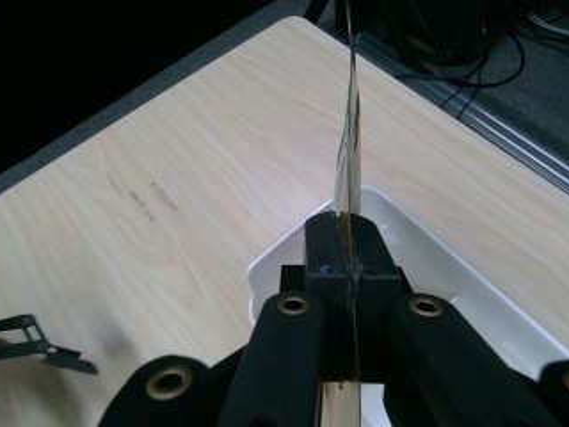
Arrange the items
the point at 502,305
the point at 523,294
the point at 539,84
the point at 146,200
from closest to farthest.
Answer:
the point at 502,305 < the point at 523,294 < the point at 146,200 < the point at 539,84

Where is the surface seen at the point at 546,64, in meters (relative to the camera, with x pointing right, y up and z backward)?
(0.897, 0.508, -1.280)

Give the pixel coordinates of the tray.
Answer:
(445,267)

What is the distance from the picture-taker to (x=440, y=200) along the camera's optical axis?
1.304 feet

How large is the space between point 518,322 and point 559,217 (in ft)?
0.580

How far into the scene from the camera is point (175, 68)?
1.394 metres

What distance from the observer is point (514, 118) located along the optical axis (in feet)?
3.931

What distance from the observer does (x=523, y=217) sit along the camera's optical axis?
37.7cm

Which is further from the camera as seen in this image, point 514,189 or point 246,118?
point 246,118

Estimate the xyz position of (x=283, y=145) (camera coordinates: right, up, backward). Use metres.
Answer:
(-0.001, 0.080, -0.452)

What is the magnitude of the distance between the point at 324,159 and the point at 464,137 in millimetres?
161

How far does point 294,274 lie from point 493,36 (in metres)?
1.483

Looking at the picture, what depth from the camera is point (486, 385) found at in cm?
5.1

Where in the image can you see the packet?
(351,134)

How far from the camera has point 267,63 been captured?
1.703ft

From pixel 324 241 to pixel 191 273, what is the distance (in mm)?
318

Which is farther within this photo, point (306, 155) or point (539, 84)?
point (539, 84)

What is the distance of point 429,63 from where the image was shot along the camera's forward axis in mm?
1331

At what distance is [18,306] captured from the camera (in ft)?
1.296
